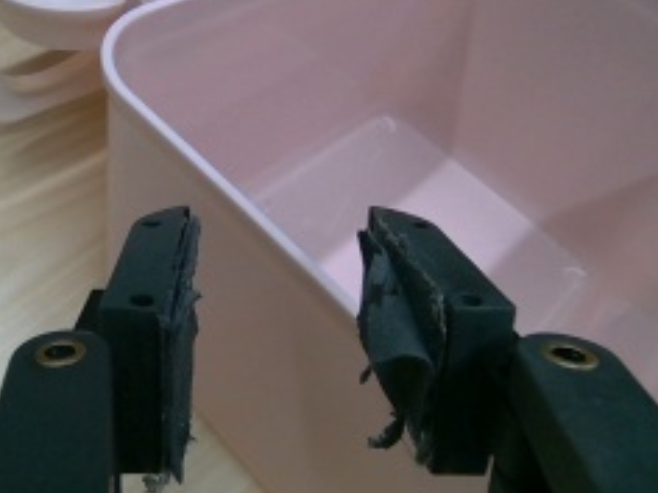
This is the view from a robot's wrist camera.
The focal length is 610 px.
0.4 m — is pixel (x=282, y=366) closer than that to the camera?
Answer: yep
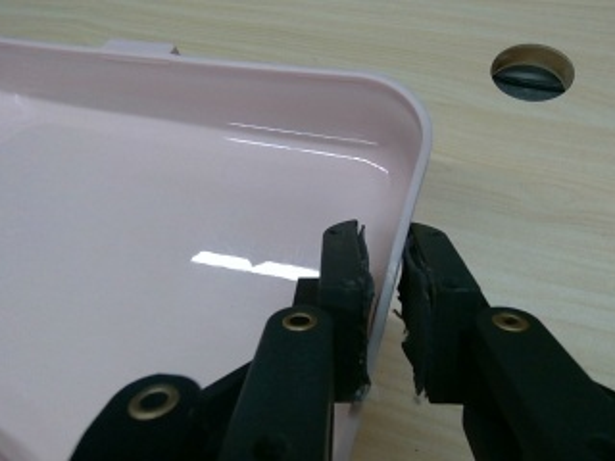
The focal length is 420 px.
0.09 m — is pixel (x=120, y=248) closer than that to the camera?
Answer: nope
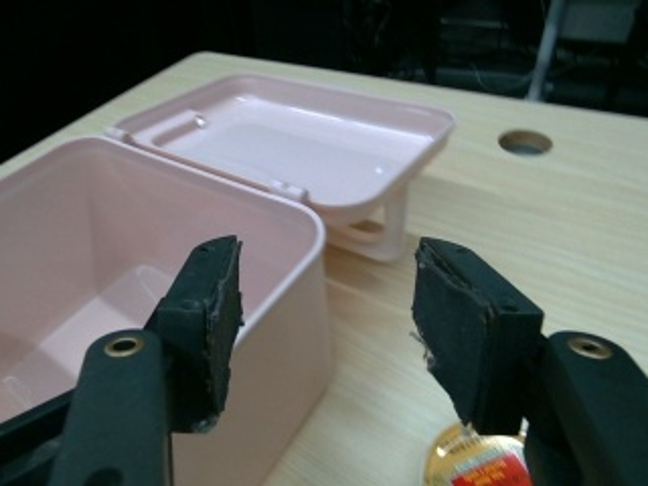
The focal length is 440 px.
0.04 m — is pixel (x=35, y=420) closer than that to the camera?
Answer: nope
